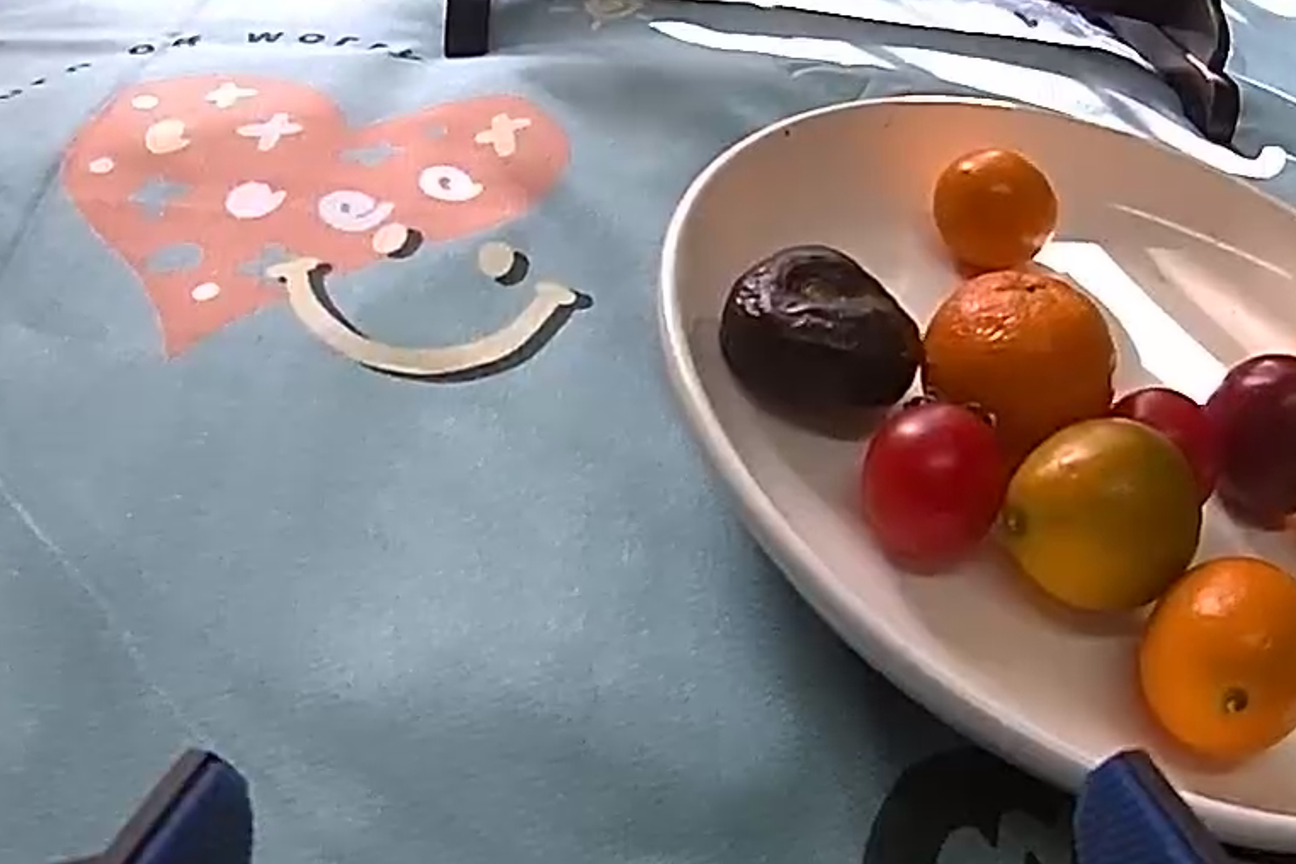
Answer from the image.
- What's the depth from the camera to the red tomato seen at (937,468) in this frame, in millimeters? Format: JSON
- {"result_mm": 197}
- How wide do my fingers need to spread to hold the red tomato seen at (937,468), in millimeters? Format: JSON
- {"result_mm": 30}
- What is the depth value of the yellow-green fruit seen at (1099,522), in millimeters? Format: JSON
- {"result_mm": 185}
